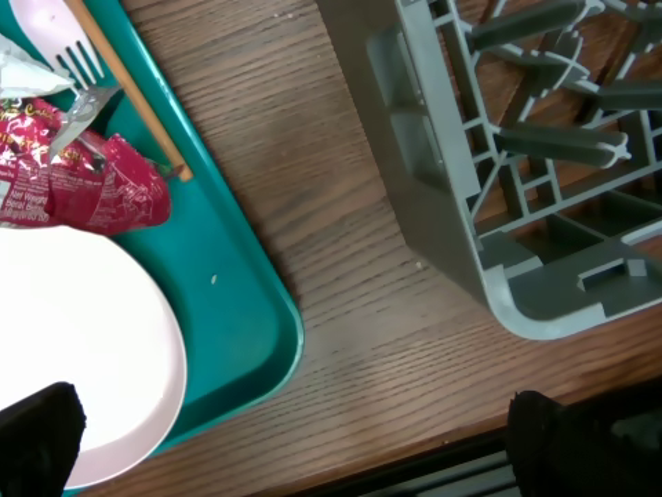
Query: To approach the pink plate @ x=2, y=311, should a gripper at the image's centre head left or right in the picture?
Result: Left
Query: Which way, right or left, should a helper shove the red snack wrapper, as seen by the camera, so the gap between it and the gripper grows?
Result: Left
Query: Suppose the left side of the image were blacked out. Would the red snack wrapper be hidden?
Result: Yes
